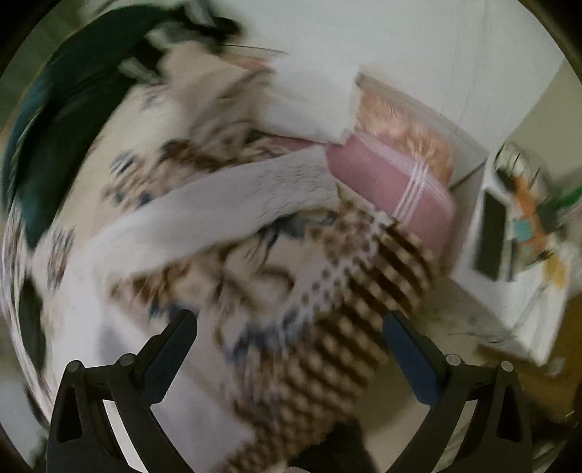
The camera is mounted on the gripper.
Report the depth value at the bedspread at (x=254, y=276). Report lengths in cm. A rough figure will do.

Approximately 21 cm

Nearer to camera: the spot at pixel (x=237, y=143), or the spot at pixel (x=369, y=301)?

The spot at pixel (x=369, y=301)

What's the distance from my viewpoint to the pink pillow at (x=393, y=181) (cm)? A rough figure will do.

Approximately 21 cm

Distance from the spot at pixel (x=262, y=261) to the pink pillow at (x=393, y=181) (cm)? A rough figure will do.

Approximately 16 cm

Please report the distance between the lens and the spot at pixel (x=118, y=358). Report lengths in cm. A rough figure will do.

Approximately 20 cm

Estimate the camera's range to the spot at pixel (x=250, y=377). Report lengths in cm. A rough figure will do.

Approximately 19 cm

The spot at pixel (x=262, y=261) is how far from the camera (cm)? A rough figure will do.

Approximately 21 cm

